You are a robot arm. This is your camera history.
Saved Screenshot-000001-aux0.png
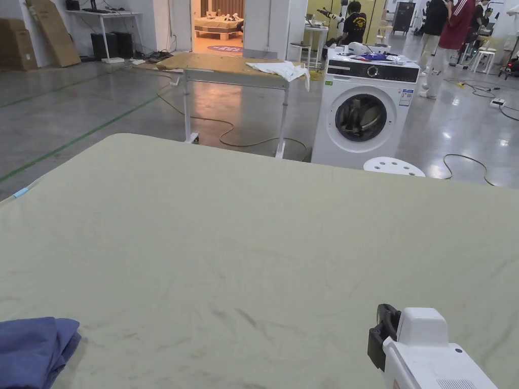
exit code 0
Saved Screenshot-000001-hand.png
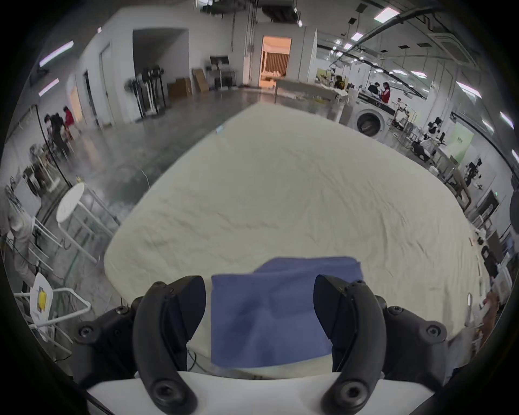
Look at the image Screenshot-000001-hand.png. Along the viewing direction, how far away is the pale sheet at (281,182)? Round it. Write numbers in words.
Forty-one centimetres

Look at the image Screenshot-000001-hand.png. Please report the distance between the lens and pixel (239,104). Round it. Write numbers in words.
Two hundred ninety-two centimetres

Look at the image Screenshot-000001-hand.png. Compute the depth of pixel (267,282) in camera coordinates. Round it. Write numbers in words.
Twenty-four centimetres

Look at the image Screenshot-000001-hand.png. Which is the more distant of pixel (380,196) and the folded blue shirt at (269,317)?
Pixel (380,196)

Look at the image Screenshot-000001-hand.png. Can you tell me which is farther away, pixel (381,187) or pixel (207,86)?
Pixel (207,86)

